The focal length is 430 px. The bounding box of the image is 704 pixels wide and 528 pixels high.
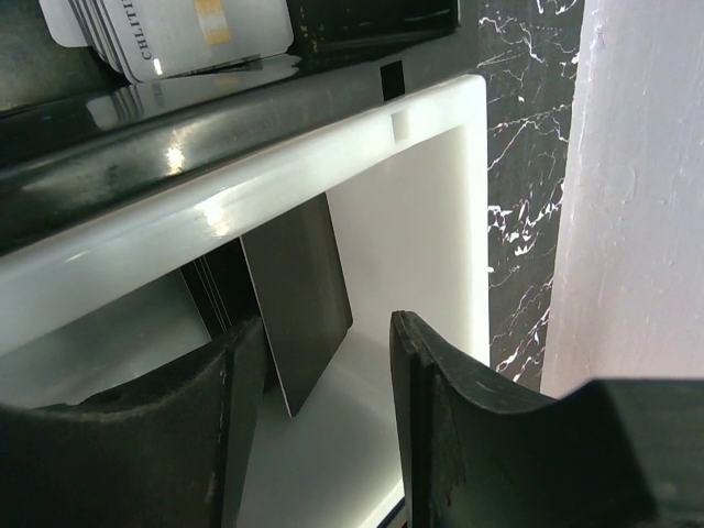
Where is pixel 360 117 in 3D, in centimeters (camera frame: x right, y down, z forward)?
(0.1, -3.0, 8.7)

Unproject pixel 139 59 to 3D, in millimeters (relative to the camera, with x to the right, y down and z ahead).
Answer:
(-55, -54, 110)

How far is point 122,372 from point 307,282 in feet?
0.23

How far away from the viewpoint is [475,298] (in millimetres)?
140

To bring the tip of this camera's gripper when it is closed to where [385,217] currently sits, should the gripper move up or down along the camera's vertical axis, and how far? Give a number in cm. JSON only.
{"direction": "up", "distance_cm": 3.4}

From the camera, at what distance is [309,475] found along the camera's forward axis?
0.14 m

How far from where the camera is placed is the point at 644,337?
0.41 metres

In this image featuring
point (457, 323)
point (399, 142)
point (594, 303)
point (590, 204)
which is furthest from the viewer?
point (594, 303)

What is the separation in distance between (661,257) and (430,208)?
34.3 centimetres

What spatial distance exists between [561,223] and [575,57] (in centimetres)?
14.0

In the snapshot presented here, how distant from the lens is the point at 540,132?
316 millimetres

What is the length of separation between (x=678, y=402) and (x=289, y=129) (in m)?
0.07

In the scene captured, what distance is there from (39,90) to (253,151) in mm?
76

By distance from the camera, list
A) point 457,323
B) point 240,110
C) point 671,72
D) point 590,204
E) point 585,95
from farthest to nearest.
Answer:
point 590,204, point 585,95, point 671,72, point 457,323, point 240,110

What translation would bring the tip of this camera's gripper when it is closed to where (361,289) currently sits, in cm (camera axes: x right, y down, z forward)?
(1.2, -0.8, 3.2)

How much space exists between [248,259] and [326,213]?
44 mm

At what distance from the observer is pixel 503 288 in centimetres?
34.1

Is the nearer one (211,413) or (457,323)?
(211,413)

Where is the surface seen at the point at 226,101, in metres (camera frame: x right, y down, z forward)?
(-0.020, -0.026, 0.068)

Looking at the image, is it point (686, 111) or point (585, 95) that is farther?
point (585, 95)

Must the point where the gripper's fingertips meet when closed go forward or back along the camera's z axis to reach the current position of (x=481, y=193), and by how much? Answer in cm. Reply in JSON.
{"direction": "back", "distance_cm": 2.5}

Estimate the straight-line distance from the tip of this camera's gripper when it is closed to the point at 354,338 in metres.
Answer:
0.05

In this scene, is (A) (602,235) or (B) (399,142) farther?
(A) (602,235)

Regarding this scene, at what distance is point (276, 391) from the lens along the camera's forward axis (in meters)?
0.17

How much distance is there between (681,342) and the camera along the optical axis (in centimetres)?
38.8

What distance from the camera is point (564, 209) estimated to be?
1.280 ft

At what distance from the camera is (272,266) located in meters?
0.15
